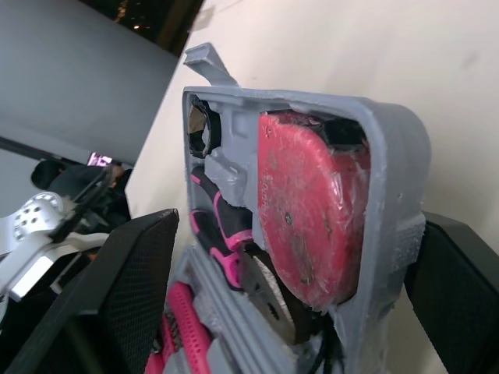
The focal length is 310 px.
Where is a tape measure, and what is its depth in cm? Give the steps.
Position in the image: (303, 209)
Opposite edges: (312, 306), (314, 119)
Size in pixels = sqrt((314 - 312)^2 + (306 - 119)^2) = 187 px
Real size ≈ 5.3 cm
Distance from the camera = focal length * real size / size in pixels = 310 * 5.3 / 187 = 8.8 cm
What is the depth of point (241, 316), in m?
0.173
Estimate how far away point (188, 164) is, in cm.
20.9
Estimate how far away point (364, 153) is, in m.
0.073
